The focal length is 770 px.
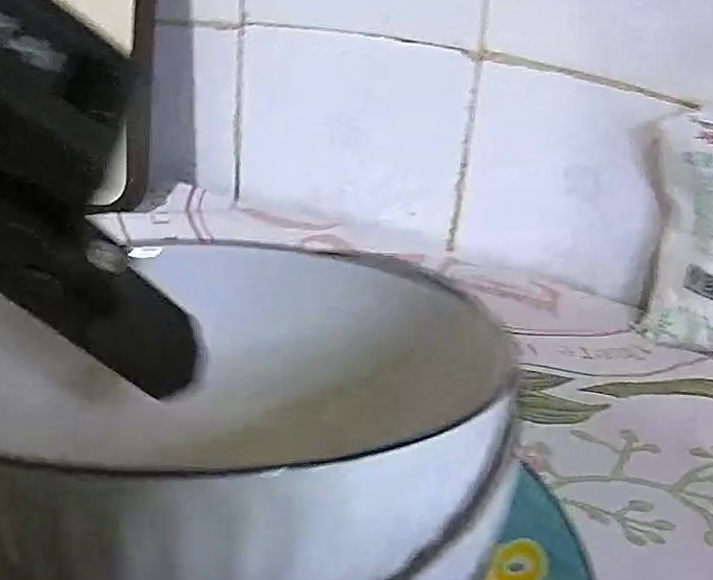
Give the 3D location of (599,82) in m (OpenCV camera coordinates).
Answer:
(0.143, -0.127, 0.433)

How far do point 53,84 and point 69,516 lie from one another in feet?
0.18

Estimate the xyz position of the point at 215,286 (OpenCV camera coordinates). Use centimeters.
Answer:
(-3.4, -0.1, 18.9)

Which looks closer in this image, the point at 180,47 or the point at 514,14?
the point at 514,14

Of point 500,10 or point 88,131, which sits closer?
point 88,131

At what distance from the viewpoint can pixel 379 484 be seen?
0.323 ft

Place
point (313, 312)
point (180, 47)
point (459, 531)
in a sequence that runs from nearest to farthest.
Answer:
point (459, 531) < point (313, 312) < point (180, 47)

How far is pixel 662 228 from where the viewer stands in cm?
45.3

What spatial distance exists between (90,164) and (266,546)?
0.05m

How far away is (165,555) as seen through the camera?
92 mm

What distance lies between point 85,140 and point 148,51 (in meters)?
0.41

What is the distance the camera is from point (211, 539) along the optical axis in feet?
0.30

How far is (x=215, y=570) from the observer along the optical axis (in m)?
0.09

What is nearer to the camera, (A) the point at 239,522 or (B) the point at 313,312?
(A) the point at 239,522

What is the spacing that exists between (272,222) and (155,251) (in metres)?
0.32

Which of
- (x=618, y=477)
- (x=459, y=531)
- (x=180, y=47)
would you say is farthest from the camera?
(x=180, y=47)

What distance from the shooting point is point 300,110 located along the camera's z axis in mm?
499

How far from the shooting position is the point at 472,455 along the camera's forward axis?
0.371ft

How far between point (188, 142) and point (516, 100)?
22.3 centimetres

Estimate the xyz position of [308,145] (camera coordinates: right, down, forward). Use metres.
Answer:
(-0.029, -0.095, 0.507)

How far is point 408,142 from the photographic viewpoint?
1.593 feet

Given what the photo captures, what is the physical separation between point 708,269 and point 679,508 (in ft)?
0.50

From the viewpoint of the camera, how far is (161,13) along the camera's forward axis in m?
0.49
